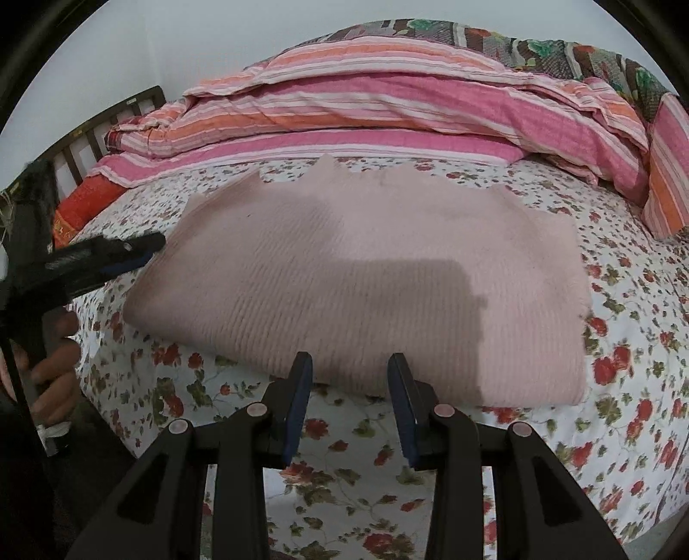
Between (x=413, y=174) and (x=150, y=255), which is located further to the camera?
(x=413, y=174)

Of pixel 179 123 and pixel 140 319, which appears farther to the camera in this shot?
pixel 179 123

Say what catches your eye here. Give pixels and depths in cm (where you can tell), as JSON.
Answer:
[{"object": "dark wooden headboard", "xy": [107, 120]}, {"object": "floral bedsheet", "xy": [637, 353]}, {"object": "pale pink ribbed knit garment", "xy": [357, 293], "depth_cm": 16.0}]

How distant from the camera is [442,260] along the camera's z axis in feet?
0.56

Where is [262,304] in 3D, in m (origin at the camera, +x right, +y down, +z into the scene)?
(-0.054, 0.007, 0.159)

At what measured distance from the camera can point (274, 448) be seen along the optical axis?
2.57 inches

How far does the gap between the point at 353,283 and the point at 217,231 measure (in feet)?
0.48

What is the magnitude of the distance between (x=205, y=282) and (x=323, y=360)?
111mm

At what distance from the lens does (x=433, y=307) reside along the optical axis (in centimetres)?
14.7

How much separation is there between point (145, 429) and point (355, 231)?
0.812 ft

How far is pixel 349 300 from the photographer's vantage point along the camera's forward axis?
158 millimetres

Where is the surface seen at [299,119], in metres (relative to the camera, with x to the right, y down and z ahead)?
(-0.099, -0.346, 0.439)

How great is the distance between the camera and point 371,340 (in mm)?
139

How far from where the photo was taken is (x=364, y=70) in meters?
0.34

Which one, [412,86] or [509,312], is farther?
[412,86]

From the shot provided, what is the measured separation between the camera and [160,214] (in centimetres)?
34.9

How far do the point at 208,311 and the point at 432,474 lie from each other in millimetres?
170

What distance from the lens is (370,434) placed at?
130 mm
